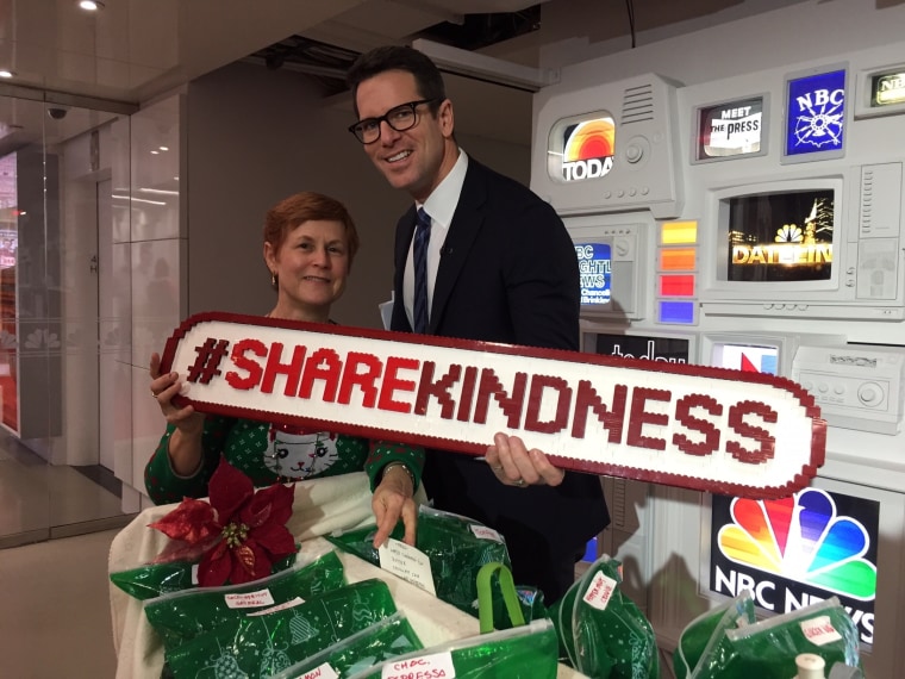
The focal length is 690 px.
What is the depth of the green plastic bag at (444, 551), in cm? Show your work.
Endpoints: (327, 537), (476, 612)
Actual size ≈ 24.7 cm
Apparent size = √((476 − 327)² + (612 − 537)²) = 167 px
Depth = focal length × actual size / apparent size = 690 × 24.7 / 167 = 102.1 cm
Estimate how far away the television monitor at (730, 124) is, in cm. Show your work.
Endpoints: (696, 127), (766, 127)
Actual size ≈ 24.6 cm
Apparent size = 766 − 696 = 70 px
Depth = focal length × actual size / apparent size = 690 × 24.6 / 70 = 242.5 cm
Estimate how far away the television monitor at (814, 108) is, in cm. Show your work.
Endpoints: (817, 71), (813, 159)
Actual size ≈ 27.8 cm
Apparent size = √((817 − 813)² + (159 − 71)²) = 88 px
Depth = focal length × actual size / apparent size = 690 × 27.8 / 88 = 218.0 cm
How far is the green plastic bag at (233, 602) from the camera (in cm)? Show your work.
Endpoints: (151, 626), (341, 563)
Actual size ≈ 25.6 cm
Apparent size = √((341 − 151)² + (626 − 563)²) = 200 px
Depth = focal length × actual size / apparent size = 690 × 25.6 / 200 = 88.3 cm
